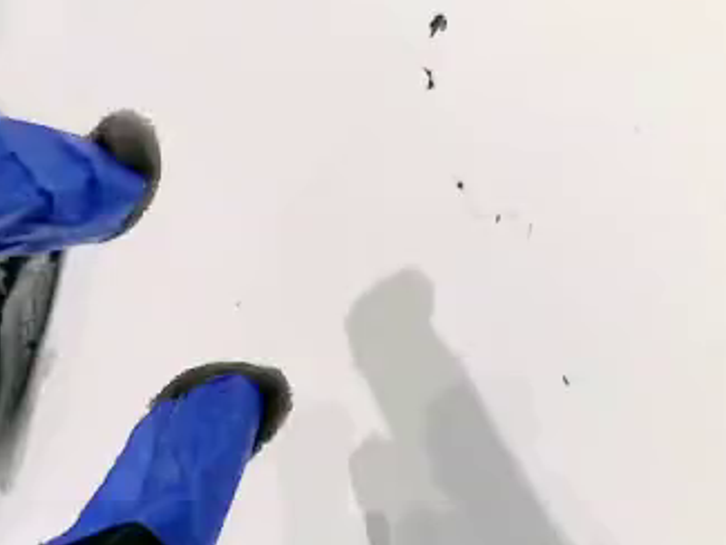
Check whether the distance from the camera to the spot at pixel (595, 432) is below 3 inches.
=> Nope.
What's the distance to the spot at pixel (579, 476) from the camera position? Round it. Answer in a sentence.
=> The camera is 5 inches from the spot at pixel (579, 476).
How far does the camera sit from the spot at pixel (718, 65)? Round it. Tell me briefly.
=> Close to 5 inches.
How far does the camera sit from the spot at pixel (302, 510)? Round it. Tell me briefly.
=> Maybe 7 inches.
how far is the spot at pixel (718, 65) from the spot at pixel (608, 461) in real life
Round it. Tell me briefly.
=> Roughly 2 inches.
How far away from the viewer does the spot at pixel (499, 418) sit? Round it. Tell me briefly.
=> Depth: 5 inches.
